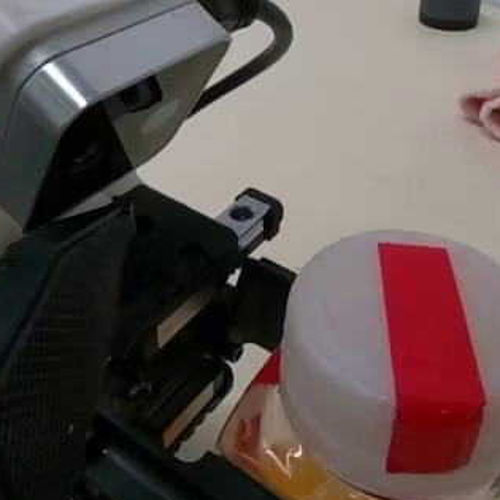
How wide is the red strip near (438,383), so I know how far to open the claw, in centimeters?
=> 1.2 centimeters
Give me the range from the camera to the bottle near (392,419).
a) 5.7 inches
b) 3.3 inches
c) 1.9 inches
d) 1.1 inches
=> b
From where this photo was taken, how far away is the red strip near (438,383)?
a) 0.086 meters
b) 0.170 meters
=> a
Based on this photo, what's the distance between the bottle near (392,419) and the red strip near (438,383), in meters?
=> 0.008 meters
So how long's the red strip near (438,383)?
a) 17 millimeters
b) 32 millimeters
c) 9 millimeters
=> b
